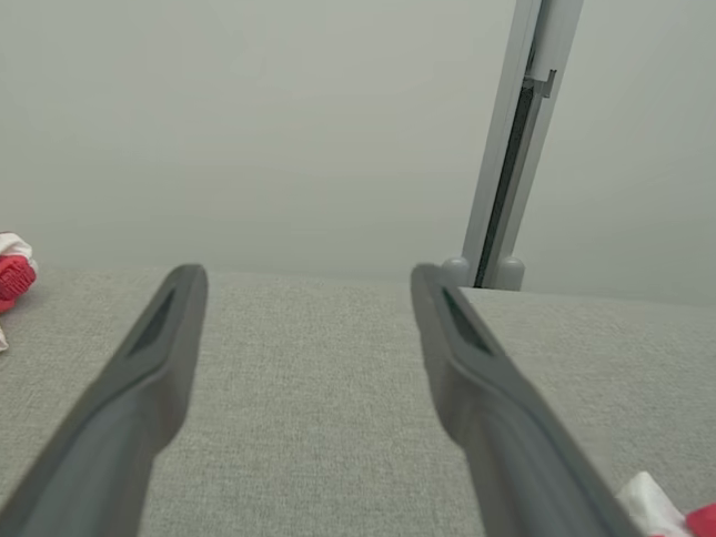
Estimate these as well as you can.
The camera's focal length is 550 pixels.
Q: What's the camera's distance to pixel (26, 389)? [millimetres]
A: 282
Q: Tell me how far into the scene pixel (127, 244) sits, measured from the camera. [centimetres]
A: 71
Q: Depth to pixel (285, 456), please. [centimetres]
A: 26
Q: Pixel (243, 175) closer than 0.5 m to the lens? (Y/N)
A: N
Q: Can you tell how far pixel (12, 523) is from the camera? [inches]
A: 2
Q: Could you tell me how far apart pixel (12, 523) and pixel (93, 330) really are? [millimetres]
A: 310
